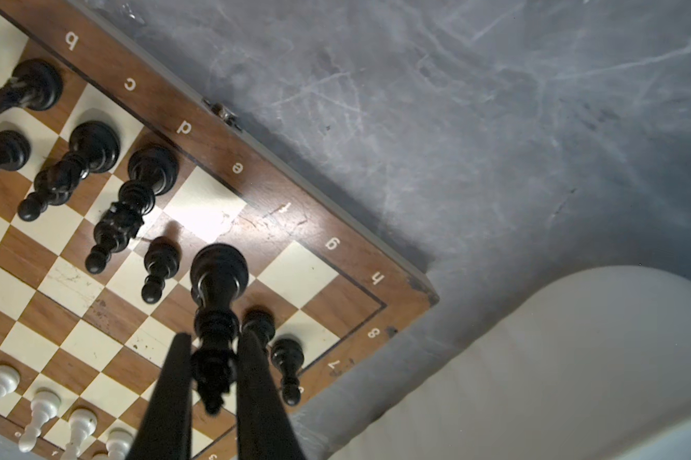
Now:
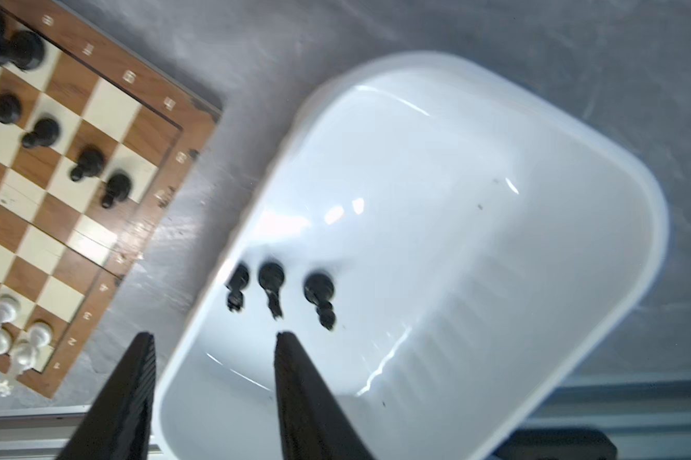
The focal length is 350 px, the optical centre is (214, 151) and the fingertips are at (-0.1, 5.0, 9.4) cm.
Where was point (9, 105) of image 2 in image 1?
[167, 258]
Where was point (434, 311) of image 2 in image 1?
out of view
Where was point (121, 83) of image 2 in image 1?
[319, 249]
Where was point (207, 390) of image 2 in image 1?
out of view
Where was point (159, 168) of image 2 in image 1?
[342, 339]
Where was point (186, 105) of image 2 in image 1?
[399, 283]
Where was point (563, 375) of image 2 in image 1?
out of view
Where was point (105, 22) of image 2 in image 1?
[298, 161]
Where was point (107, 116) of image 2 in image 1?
[290, 280]
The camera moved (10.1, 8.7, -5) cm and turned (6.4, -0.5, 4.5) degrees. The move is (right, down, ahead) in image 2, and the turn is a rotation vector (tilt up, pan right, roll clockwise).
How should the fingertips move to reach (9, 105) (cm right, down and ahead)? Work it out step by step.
Match in image 1: (167, 258)
Lens distortion: small
Corrected for the turn = (167, 258) rotated by (-6.4, 0.5, -4.5) degrees = (179, 306)
Parallax in y = 306 − 105 = 201 px
Pixels from centre = 306 − 151 = 155 px
Depth = (focal length × move down − pixels from centre × move ahead) / parallax = (350 × 8.7 − 155 × (-5)) / 201 = (3045 − (-775)) / 201 = 3820 / 201 = 19.0 cm
Right of the camera ≈ -11.1 cm
Down from the camera ≈ -2.3 cm
Offset = (right, down, depth) − fingertips = (-11.1, -2.3, 19.0) − (-0.1, 5.0, 9.4) = (-11.0, -7.3, 9.6) cm
Between the fingers? no
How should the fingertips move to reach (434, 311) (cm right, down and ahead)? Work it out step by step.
Match in image 1: out of view, so can't triangulate
Depth ≈ 22.7 cm
Right of the camera ≈ 14.4 cm
Down from the camera ≈ 9.8 cm
Offset = (right, down, depth) − fingertips = (14.4, 9.8, 22.7) − (-0.1, 5.0, 9.4) = (14.5, 4.8, 13.3) cm
Between the fingers? no
